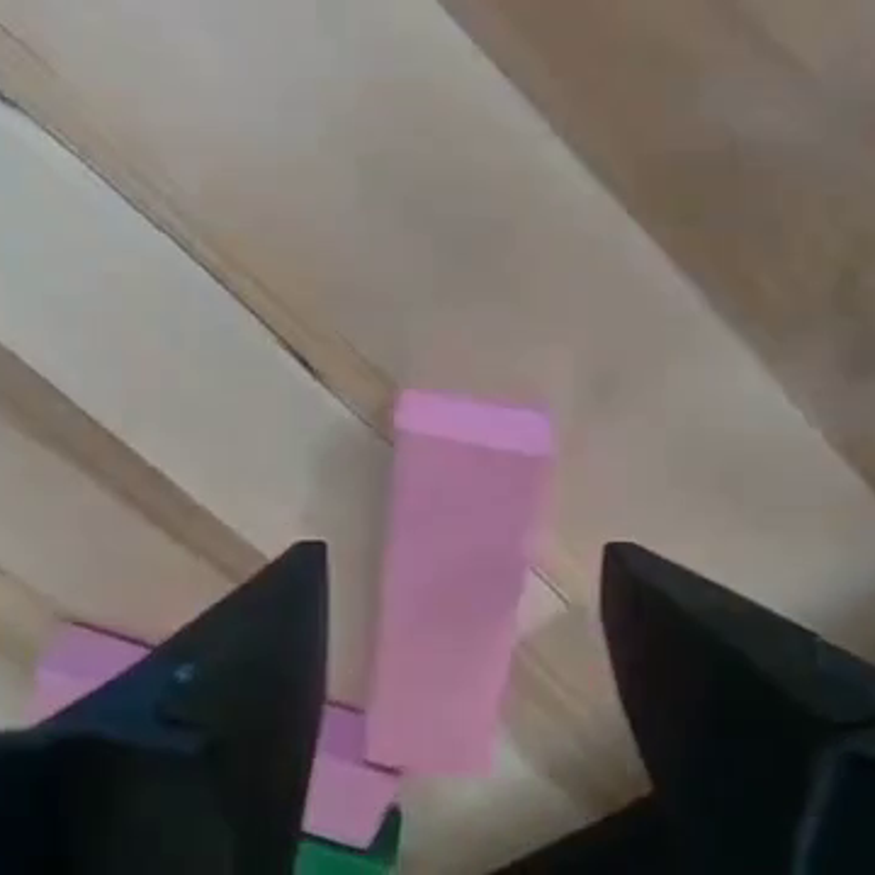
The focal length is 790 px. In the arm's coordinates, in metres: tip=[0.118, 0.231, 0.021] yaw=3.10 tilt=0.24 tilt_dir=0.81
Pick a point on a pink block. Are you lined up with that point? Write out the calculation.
Pink block: pixel (450, 584)
Going straight down, the gripper lands at: (494, 494)
Gap right in the image ≈ -0.006 m
Gap up in the image ≈ -0.018 m
Image right, in the arm's axes = (cos(yaw), sin(yaw)) = (cos(3.10), sin(3.10)) = (-0.999, 0.042)
Image up, in the arm's axes = (-sin(yaw), cos(yaw)) = (-0.042, -0.999)
Move = gap right × image right + gap up × image up = -0.006 × (-0.999, 0.042) + (-0.018) × (-0.042, -0.999) = (0.007, 0.018) m
New position = tip + move = (0.118, 0.231) + (0.007, 0.018) = (0.125, 0.249) m
Distance to move = √(0.007² + 0.018²) = 0.019 m
Lined up (within 0.02 m)? 0.019 < 0.02, so yes
